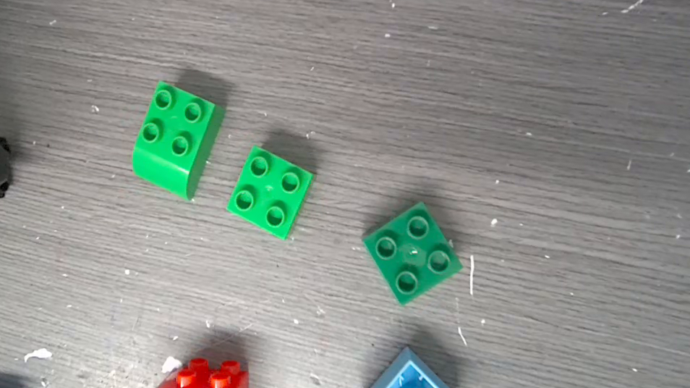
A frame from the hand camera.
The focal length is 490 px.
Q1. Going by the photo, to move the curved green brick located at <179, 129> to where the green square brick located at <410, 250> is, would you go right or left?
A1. right

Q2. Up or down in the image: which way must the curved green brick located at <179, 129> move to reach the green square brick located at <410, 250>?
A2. down

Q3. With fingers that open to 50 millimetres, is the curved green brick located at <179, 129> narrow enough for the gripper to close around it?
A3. yes

